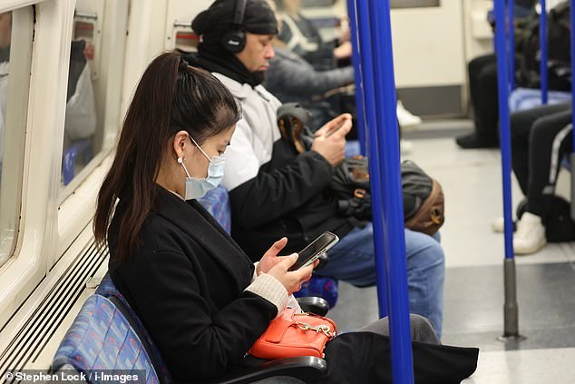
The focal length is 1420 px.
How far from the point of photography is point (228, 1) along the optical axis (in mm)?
5190

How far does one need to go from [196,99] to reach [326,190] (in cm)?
198

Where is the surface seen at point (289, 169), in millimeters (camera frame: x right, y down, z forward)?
(8, -80, 4994)

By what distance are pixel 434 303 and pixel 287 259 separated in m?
1.93

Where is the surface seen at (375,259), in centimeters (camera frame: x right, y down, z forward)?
(31, 24, 497)

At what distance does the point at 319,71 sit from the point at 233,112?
6710mm

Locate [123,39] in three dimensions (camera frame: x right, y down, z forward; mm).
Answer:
(-692, -644, 5995)

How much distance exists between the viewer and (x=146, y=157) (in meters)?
3.22

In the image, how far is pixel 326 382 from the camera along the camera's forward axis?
11.0 ft

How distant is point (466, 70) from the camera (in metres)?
14.3

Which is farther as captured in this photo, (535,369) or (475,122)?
(475,122)

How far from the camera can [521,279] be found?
7.19 meters

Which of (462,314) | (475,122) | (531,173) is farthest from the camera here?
(475,122)

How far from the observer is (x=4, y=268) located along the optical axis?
3.69m

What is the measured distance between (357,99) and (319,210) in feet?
3.68

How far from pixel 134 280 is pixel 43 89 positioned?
0.98m

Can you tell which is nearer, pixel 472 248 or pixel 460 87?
pixel 472 248

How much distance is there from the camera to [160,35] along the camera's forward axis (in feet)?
20.2

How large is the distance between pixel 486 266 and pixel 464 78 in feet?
23.1

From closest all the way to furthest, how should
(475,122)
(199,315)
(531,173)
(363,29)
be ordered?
(199,315), (363,29), (531,173), (475,122)

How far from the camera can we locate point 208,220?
352 centimetres

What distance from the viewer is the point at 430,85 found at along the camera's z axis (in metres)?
14.4

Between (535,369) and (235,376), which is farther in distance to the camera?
(535,369)
